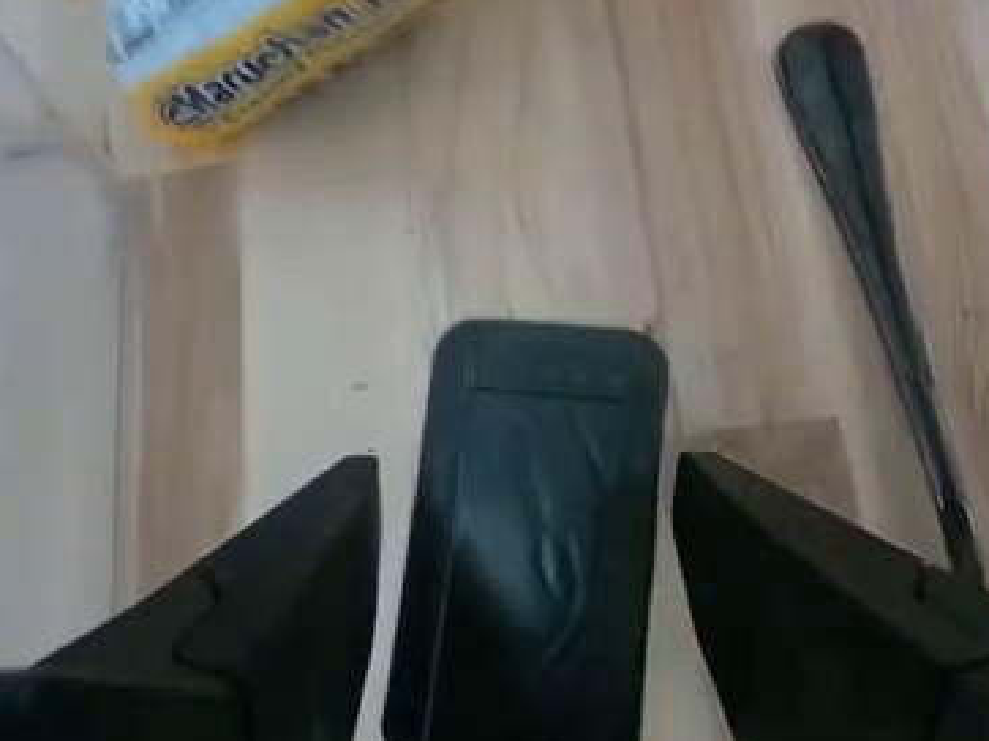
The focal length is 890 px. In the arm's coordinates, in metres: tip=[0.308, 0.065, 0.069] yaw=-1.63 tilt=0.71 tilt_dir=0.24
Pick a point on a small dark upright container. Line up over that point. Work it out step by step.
Small dark upright container: at (524, 551)
Spot straight below the gripper: (541, 495)
Error right in the image ≈ -0.002 m
Error up in the image ≈ -0.007 m
Image right, in the arm's axes = (cos(yaw), sin(yaw)) = (cos(-1.63), sin(-1.63)) = (-0.059, -0.998)
Image up, in the arm's axes = (-sin(yaw), cos(yaw)) = (0.998, -0.059)
Move = error right × image right + error up × image up = -0.002 × (-0.059, -0.998) + (-0.007) × (0.998, -0.059) = (-0.007, 0.002) m
Target = tip + move = (0.308, 0.065) + (-0.007, 0.002) = (0.301, 0.067) m
Length of the move = √((-0.007)² + 0.002²) = 0.007 m
Lined up to begin with (within 0.02 m)? 0.007 < 0.02, so yes
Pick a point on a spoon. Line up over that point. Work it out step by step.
Spoon: at (865, 251)
Spot straight below the gripper: (541, 495)
Error right in the image ≈ 0.059 m
Error up in the image ≈ 0.062 m
Image right, in the arm's axes = (cos(yaw), sin(yaw)) = (cos(-1.63), sin(-1.63)) = (-0.059, -0.998)
Image up, in the arm's axes = (-sin(yaw), cos(yaw)) = (0.998, -0.059)
Move = error right × image right + error up × image up = 0.059 × (-0.059, -0.998) + 0.062 × (0.998, -0.059) = (0.058, -0.063) m
Target = tip + move = (0.308, 0.065) + (0.058, -0.063) = (0.366, 0.002) m
Length of the move = √(0.058² + (-0.063)²) = 0.086 m
Lined up to begin with (within 0.02 m)? 0.086 ≥ 0.02, so no
